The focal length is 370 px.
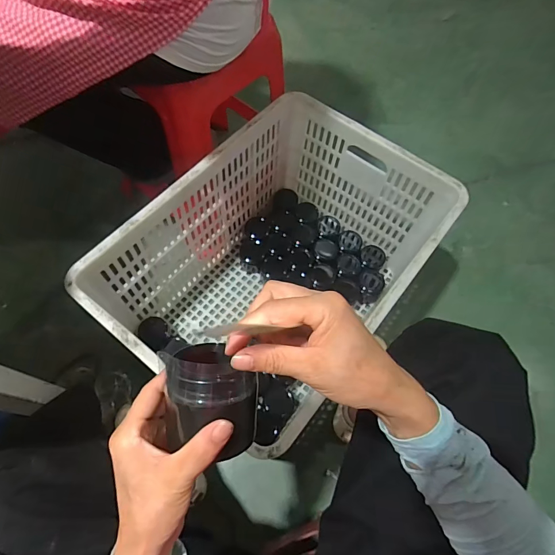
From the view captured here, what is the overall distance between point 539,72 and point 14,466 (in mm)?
1744

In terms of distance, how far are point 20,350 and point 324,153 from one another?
0.820 m

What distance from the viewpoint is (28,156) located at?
982 millimetres

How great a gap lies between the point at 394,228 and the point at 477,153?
489mm

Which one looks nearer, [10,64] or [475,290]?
[10,64]

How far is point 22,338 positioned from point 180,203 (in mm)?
524

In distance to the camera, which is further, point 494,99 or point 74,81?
point 494,99

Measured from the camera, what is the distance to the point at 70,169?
3.258 feet

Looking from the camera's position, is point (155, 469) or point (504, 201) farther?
point (504, 201)

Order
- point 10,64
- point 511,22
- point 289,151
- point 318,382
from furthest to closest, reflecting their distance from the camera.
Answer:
point 511,22, point 289,151, point 10,64, point 318,382

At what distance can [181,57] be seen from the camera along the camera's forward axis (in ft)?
1.820

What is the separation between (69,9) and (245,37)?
25.7 centimetres

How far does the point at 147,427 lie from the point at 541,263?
102.3cm

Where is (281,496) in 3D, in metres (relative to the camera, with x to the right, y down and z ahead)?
(0.008, 0.443, 0.747)

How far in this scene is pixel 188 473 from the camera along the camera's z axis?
0.790ft

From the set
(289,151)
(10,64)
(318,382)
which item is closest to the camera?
(318,382)

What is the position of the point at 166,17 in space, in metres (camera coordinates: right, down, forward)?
(-0.148, -0.348, 0.497)

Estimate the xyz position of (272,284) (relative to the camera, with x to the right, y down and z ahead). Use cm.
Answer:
(-0.4, 0.5, 27.3)

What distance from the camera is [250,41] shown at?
63.5cm

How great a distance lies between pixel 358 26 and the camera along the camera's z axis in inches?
52.92

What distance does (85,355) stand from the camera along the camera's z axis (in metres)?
0.841

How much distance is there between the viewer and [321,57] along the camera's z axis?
1.416 m

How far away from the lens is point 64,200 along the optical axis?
3.236 feet
